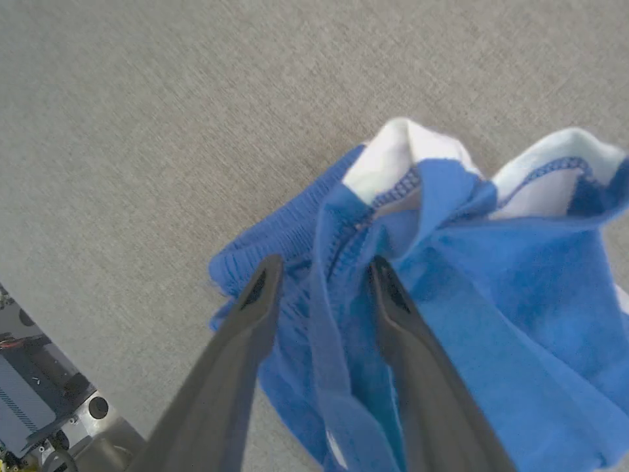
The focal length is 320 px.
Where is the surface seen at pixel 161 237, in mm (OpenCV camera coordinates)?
(-74, 1, 157)

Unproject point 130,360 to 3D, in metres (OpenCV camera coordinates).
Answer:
(-0.093, 0.063, 0.163)

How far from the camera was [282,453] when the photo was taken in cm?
15.7

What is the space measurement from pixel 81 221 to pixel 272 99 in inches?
4.51

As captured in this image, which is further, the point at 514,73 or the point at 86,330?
the point at 86,330

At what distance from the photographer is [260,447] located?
0.516 feet

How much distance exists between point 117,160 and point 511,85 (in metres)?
0.188

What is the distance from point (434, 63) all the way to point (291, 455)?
0.196 m

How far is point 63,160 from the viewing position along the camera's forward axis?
0.161 m

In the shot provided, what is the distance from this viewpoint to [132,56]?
0.153 metres

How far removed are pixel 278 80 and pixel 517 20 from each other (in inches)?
4.45

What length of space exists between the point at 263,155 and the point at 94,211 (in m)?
0.091

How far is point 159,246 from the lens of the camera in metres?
0.158

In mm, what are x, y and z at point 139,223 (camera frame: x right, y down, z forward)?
(-86, -6, 158)

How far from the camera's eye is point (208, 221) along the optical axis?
0.154 m

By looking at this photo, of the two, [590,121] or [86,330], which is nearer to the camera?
[590,121]

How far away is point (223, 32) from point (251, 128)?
0.047 meters

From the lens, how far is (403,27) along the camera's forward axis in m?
0.146

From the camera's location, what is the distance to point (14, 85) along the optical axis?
6.32 inches

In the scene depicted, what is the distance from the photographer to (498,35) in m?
0.145

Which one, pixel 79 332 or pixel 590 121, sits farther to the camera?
pixel 79 332
